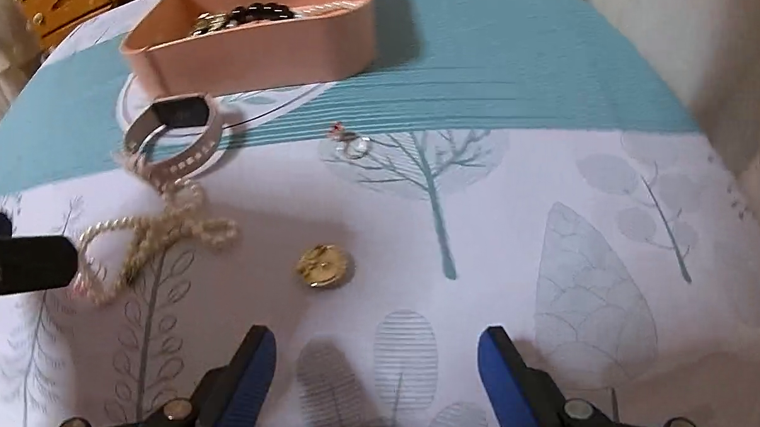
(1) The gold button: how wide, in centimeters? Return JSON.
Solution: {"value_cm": 2.3}
